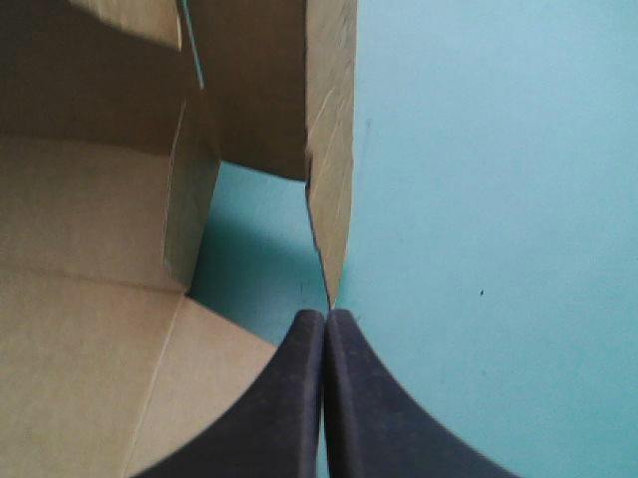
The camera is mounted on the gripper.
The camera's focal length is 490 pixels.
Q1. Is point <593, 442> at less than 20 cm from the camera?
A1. No

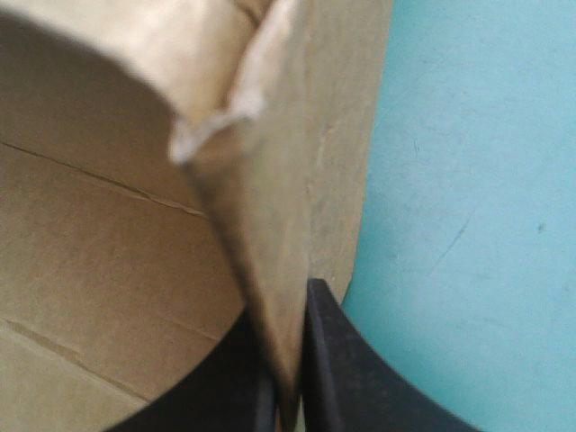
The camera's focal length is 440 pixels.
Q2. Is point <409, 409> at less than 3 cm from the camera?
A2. No

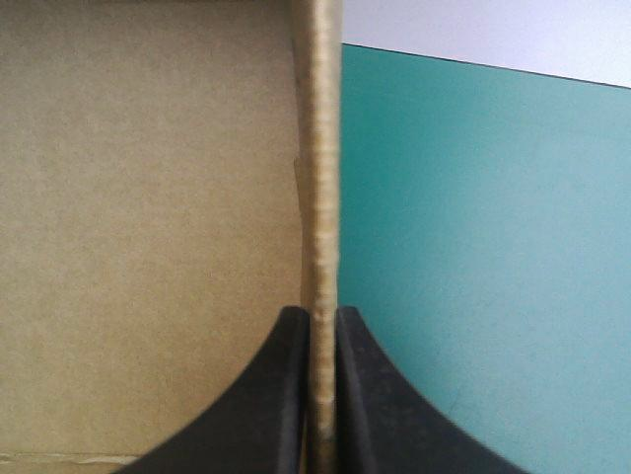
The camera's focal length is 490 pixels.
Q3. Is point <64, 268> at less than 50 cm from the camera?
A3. Yes

